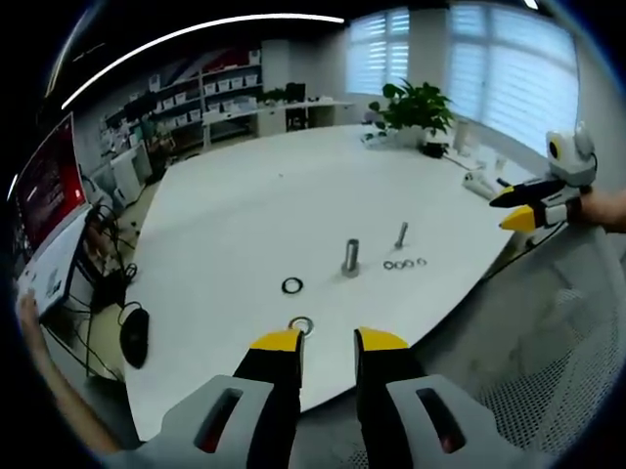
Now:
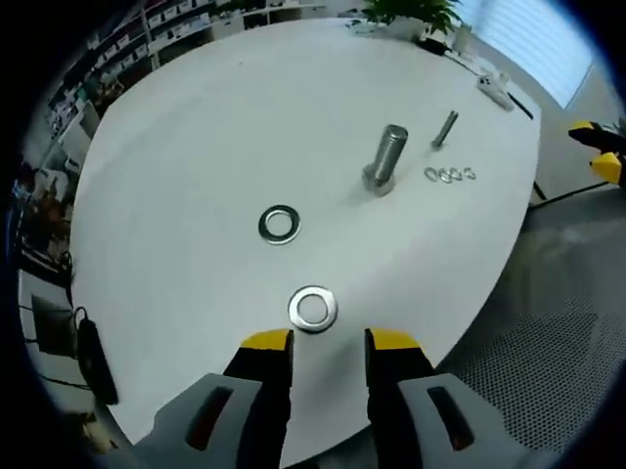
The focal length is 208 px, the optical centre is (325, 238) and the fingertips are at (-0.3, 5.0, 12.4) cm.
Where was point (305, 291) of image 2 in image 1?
[299, 319]
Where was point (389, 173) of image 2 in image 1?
[353, 266]
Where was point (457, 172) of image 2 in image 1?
[410, 262]
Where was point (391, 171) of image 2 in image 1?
[354, 265]
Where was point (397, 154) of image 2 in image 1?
[355, 256]
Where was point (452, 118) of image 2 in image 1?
[403, 228]
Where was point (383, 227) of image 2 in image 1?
[348, 294]
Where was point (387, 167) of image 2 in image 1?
[351, 263]
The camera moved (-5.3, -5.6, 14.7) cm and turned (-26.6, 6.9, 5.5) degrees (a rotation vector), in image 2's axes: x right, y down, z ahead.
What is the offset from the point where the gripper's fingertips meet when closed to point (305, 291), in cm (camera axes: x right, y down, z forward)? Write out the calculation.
Same point in image 1: (299, 319)
Lens distortion: too large to triangulate
Estimated depth ~ 15.3 cm
Right of the camera ~ -1.5 cm
Down from the camera ~ 4.1 cm
Offset = (right, down, depth) - fingertips = (-1.5, 4.1, 15.3) - (-0.3, 5.0, 12.4) = (-1.2, -0.9, 2.9) cm
Between the fingers? no
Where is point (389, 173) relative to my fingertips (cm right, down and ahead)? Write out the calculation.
Same point in image 1: (353, 266)
Lens distortion: small
With the camera's turn undone = (353, 266) rotated by (26.6, -6.9, -5.5) degrees = (326, 165)
Parallax in x = 326 - 389 = -63 px
Pixels from centre = 326 - 325 = 1 px
Depth = (focal length * move right - pixels from centre * move ahead) / parallax = (208 * (-5.3) - 1 * 14.7) / (-63) = (-1102.4 - 14.7) / (-63) = -1117.1 / (-63) = 17.7 cm
Right of the camera ~ 5.9 cm
Down from the camera ~ -5.9 cm
Offset = (right, down, depth) - fingertips = (5.9, -5.9, 17.7) - (-0.3, 5.0, 12.4) = (6.2, -10.9, 5.3) cm
Between the fingers? no
